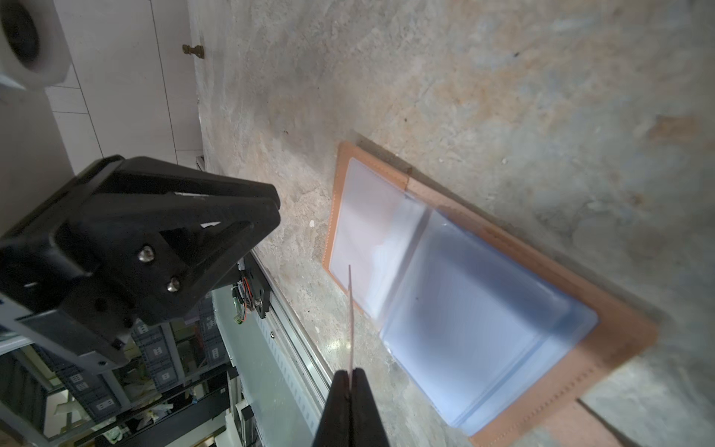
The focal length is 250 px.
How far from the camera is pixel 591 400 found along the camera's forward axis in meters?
0.095

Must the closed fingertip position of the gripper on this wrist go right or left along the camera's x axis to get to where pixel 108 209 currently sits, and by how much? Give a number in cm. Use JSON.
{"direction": "left", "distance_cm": 9.5}

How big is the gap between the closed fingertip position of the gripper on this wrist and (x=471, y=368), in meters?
0.070

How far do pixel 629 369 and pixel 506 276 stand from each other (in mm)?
44

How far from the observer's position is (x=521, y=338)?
0.102m

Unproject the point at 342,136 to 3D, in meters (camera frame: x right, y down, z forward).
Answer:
(-0.002, -0.068, 0.176)

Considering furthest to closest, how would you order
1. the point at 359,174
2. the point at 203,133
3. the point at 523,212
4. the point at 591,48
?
the point at 203,133 > the point at 359,174 > the point at 523,212 > the point at 591,48

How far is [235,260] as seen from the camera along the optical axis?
13.8cm

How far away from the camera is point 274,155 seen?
0.871 feet

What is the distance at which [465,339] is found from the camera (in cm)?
12.3

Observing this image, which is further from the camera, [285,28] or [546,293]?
[285,28]

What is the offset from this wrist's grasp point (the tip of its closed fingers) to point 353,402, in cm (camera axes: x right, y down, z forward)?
(0.4, -0.5, -1.9)

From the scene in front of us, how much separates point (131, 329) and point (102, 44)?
1.769 ft

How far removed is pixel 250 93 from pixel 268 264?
199 mm

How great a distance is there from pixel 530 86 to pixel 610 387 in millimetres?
105

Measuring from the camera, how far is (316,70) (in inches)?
7.20

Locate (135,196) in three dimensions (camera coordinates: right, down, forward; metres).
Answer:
(-0.092, -0.019, 0.110)

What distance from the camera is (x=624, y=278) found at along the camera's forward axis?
0.082 m

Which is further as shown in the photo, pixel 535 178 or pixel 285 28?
pixel 285 28

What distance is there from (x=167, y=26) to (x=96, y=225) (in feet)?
1.765

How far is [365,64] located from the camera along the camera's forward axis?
147 mm

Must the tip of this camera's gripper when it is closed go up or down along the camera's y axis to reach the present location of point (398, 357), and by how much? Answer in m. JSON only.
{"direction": "down", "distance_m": 0.020}

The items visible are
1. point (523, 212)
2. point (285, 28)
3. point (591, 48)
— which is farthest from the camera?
point (285, 28)

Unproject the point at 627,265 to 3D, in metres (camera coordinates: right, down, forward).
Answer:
(0.091, 0.007, 0.081)

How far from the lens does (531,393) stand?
0.343ft

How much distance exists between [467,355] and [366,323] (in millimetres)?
89

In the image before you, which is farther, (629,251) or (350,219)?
(350,219)
